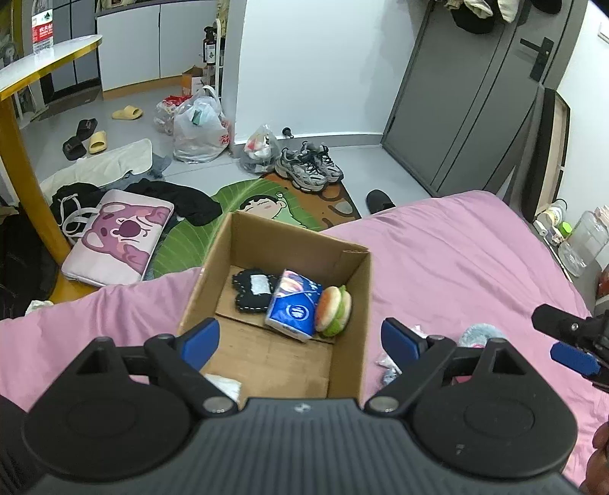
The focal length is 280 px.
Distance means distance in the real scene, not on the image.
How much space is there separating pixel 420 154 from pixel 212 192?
107.2 centimetres

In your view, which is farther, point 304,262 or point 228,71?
point 228,71

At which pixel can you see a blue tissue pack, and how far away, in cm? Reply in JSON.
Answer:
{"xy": [292, 307], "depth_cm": 29.8}

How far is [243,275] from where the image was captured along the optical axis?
1.045 feet

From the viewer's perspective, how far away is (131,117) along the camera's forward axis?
1.349 meters

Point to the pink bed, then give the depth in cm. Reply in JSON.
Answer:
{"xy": [457, 259], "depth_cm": 41.5}

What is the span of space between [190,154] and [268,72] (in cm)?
49.2

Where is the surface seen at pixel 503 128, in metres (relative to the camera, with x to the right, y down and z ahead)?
(0.851, -0.530, 0.880)

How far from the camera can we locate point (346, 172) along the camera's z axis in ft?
4.360

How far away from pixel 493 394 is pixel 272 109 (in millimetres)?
1306

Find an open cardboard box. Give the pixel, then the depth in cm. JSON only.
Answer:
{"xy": [354, 289], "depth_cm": 29.4}

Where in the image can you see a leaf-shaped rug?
(212, 221)

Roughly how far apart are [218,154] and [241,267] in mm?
1073

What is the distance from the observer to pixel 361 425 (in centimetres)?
5.2

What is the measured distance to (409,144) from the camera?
140.5 cm

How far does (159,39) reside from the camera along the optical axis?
4.631 ft

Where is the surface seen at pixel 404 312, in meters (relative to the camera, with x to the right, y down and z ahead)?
(0.135, 0.076, 0.352)

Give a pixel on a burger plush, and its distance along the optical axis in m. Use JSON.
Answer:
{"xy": [335, 310], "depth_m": 0.275}

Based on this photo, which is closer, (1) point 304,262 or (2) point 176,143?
(1) point 304,262

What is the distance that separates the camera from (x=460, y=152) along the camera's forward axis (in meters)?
1.132

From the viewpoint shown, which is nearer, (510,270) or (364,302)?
(364,302)

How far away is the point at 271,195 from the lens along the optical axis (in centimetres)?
111.5

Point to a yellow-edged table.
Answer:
(24, 168)
